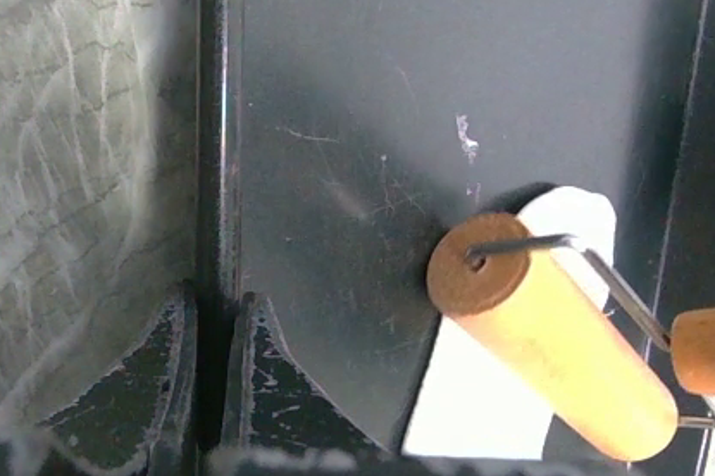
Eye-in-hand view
If this photo were printed mirror-reversed across a two-page spread, which page would the wooden roller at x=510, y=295 be on, left or right?

left

Turning the picture 90 degrees anticlockwise into portrait, which half would hold the wooden roller, the bottom or top?

top

